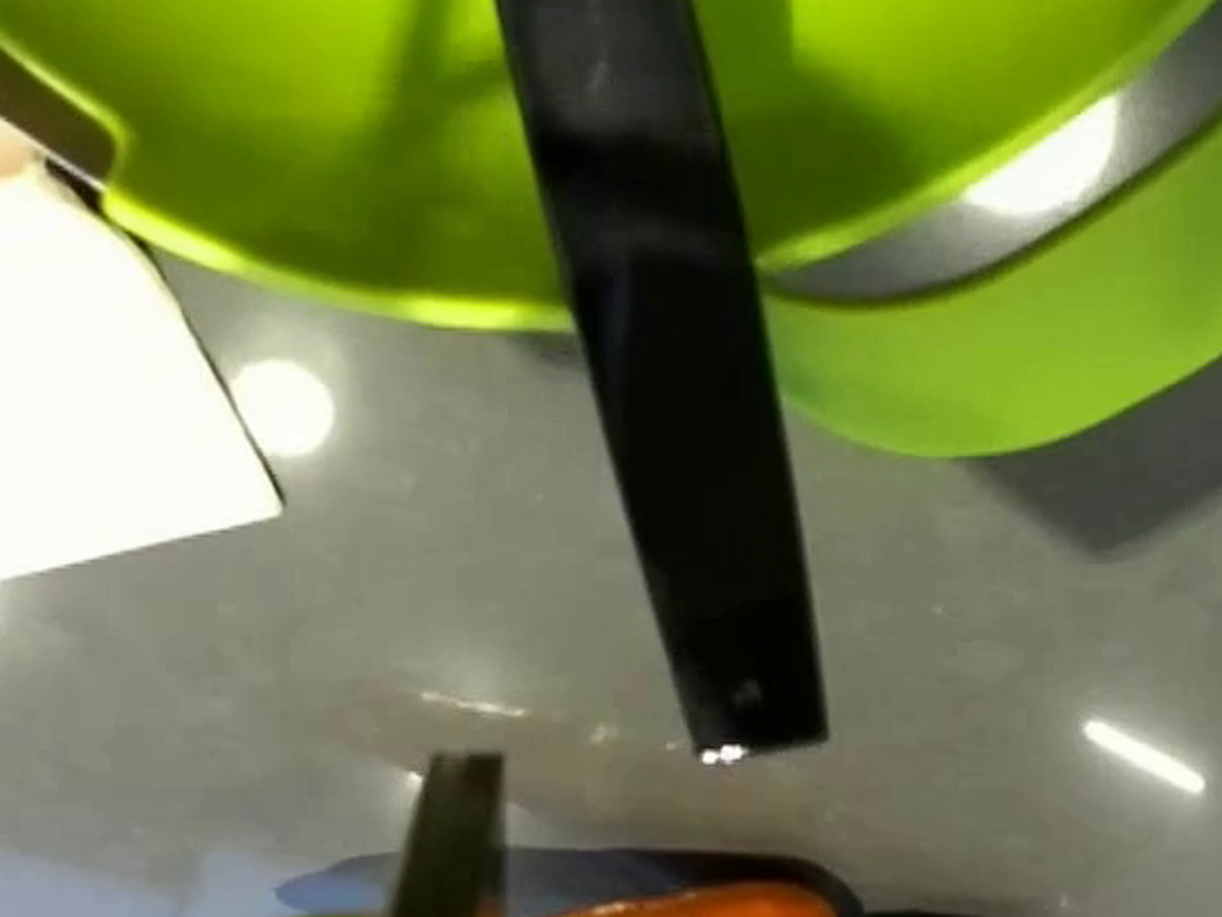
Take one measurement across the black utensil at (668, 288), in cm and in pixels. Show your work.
Real span ≈ 2.1 cm
Endpoints: (572, 311), (754, 269)
Span in pixels = √((754 - 572)² + (311 - 269)²) = 187 px
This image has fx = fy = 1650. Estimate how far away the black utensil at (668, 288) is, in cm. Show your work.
Depth = focal length · real span / span in pixels = 1650 · 2.1 / 187 = 18.5 cm
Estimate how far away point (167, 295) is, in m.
0.290
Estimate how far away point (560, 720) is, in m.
0.352
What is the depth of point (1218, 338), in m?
0.193
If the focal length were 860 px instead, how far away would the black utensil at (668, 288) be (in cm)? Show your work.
Depth = focal length · real span / span in pixels = 860 · 2.1 / 187 = 9.7 cm
